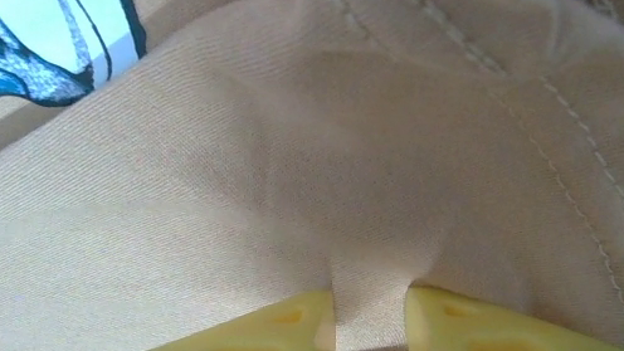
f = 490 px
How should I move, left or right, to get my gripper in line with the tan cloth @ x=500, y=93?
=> right
